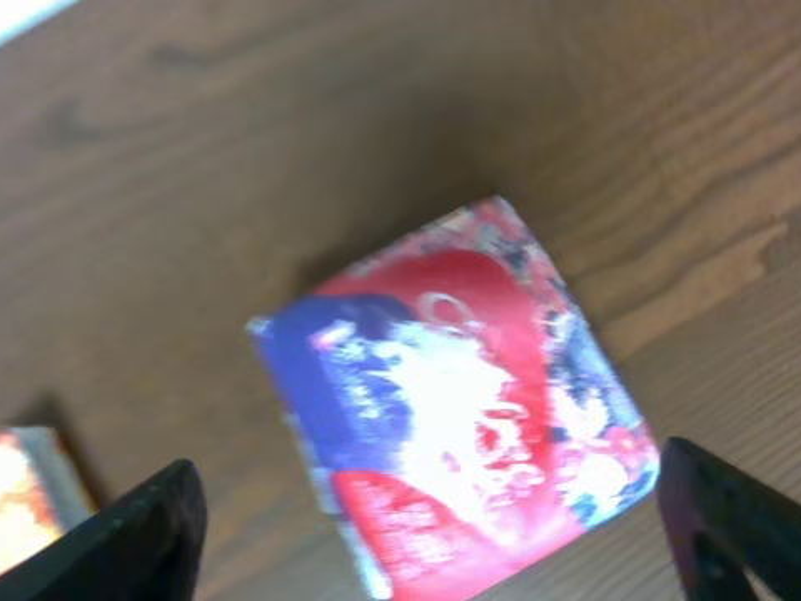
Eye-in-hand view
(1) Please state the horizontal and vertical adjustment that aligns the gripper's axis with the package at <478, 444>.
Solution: 2.1 cm right, 5.1 cm down.
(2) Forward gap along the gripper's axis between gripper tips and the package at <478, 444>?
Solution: Roughly 7.6 cm.
